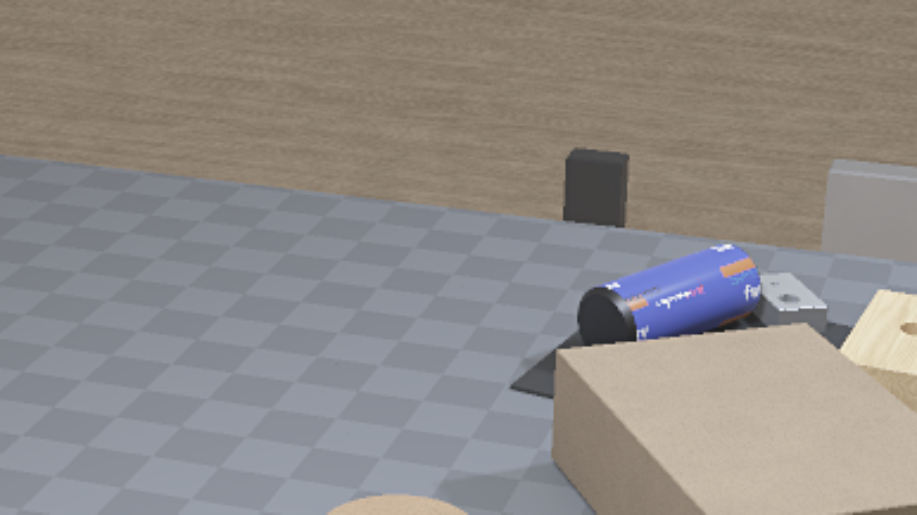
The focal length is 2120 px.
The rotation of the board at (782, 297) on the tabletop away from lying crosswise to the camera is 75 deg.
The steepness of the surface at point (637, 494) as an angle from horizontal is 90 deg.
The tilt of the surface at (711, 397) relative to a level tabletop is 0 deg.
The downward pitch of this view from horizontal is 21 deg.
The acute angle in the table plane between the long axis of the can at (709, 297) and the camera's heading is 46 deg.
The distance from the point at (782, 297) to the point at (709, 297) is 3 inches.
